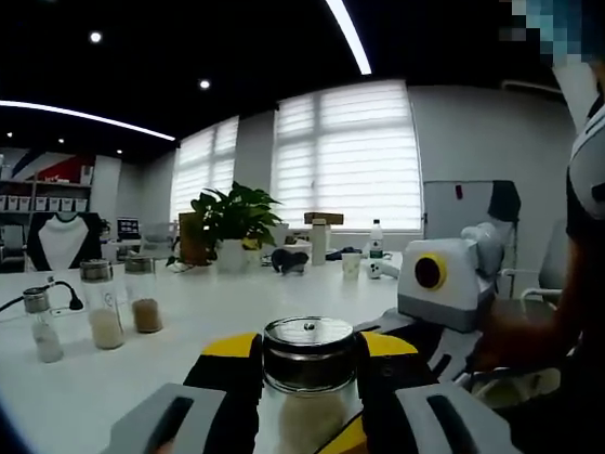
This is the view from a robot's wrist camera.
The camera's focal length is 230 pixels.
Is the point at x=182, y=155 further away from the camera than the point at x=262, y=176? Return a boolean. true
Tell me: the point at x=474, y=133 or the point at x=180, y=183, which is nearer the camera? Reply in plain English. That would be the point at x=474, y=133.
the point at x=175, y=171 or the point at x=344, y=85 nearer to camera
Reply in plain English. That's the point at x=344, y=85.
Would you say the point at x=291, y=401 lies more than 0.03 m from where the camera is? Return a boolean. true
Roughly how far is the point at x=291, y=401 from the point at x=175, y=171 in the actual scene in metres? Reply in plain English. I get 4.51 m.
